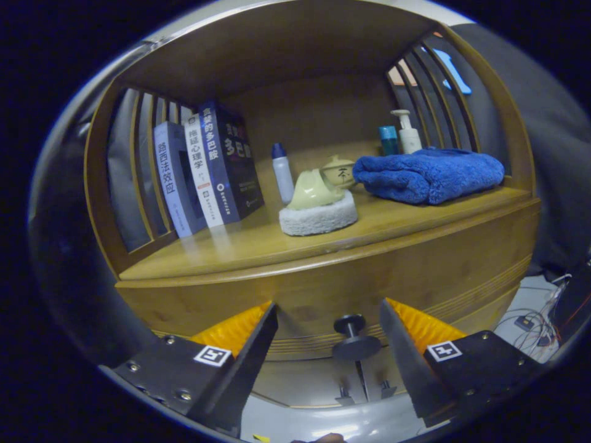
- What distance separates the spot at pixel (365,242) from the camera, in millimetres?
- 142 millimetres
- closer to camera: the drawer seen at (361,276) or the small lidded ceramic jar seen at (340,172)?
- the drawer
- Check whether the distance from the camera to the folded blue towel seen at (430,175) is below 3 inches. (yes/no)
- no
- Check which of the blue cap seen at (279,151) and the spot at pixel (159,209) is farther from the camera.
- the blue cap seen at (279,151)
